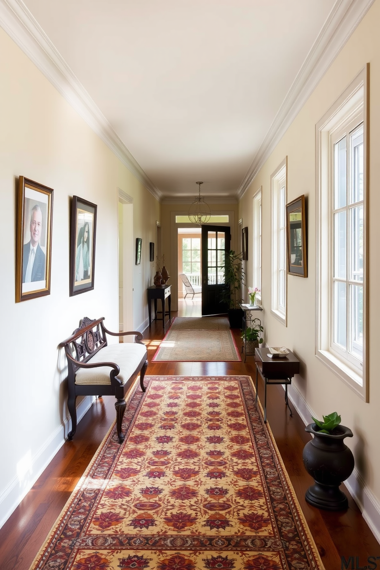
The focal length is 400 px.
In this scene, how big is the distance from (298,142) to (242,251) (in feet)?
16.8

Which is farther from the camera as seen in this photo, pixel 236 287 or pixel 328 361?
pixel 236 287

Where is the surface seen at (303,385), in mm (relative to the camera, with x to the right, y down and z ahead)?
(1024, 913, 3619)

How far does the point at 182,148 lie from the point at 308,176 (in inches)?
101

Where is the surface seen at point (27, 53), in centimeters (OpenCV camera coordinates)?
(-103, -147, 254)

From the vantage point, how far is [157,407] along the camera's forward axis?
392 cm

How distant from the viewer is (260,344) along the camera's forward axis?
5977 millimetres

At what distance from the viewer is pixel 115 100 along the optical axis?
12.1 ft

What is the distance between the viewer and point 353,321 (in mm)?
2662

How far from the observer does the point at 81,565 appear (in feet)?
6.08

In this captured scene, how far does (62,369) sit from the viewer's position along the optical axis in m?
3.25

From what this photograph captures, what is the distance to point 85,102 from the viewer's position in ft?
11.7

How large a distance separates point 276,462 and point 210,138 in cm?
382

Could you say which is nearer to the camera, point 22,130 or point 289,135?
point 22,130

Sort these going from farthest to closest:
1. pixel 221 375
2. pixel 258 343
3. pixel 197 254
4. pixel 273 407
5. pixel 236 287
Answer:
pixel 197 254, pixel 236 287, pixel 258 343, pixel 221 375, pixel 273 407

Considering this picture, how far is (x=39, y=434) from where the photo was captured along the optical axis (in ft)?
9.10

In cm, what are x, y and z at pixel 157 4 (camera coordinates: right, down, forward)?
(-19, -161, 229)

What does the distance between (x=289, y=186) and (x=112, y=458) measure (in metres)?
3.03

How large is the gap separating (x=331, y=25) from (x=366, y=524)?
2.90 meters

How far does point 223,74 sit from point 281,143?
60.7 inches

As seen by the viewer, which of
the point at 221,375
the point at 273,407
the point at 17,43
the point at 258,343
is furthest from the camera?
the point at 258,343

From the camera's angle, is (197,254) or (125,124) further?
(197,254)

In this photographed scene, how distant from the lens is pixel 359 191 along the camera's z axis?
2.50m
